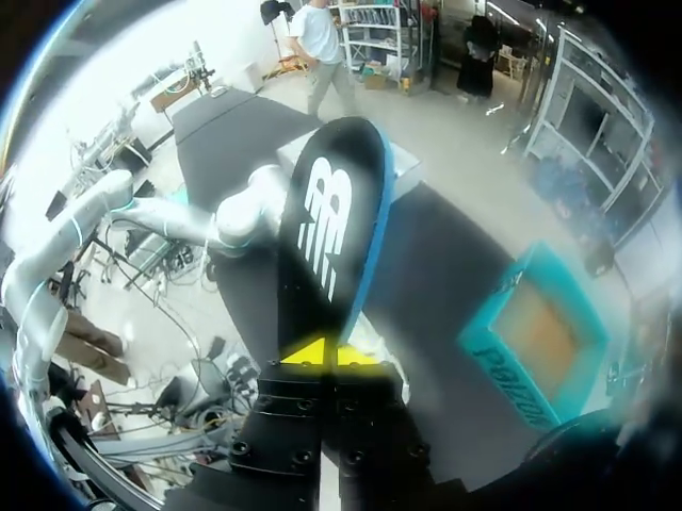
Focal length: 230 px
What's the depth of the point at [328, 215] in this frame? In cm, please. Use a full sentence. The point at [328, 215] lies at roughly 13 centimetres from the camera.
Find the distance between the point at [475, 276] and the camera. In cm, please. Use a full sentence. Relative to the camera, the point at [475, 276] sits at a depth of 50 centimetres.
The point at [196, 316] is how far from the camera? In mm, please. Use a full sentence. The distance from the camera to the point at [196, 316] is 1383 millimetres.
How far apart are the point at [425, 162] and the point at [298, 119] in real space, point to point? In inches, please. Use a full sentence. Measured point to point, the point at [425, 162] and the point at [298, 119] are 53 inches apart.
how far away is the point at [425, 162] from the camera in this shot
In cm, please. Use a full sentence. The point at [425, 162] sits 181 centimetres from the camera.
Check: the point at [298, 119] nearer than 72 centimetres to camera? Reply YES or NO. NO.
